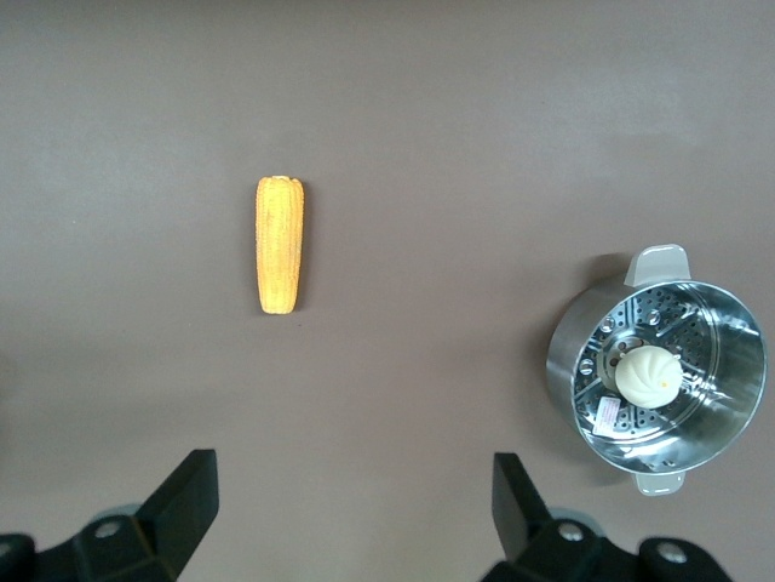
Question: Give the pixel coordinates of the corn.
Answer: (280, 246)

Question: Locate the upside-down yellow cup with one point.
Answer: no upside-down yellow cup in view

